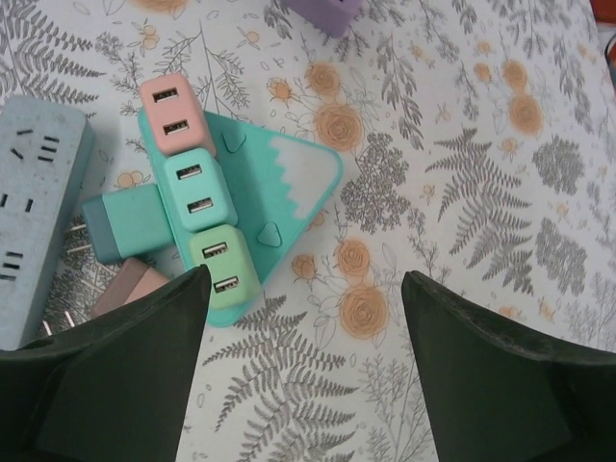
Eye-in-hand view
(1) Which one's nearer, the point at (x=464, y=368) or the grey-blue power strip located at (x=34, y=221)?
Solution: The point at (x=464, y=368)
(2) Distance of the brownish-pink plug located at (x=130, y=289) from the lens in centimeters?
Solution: 22.3 cm
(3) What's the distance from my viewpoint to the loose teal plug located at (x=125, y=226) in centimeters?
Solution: 22.6 cm
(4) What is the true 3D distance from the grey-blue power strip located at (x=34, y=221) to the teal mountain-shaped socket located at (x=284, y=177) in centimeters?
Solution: 14.7 cm
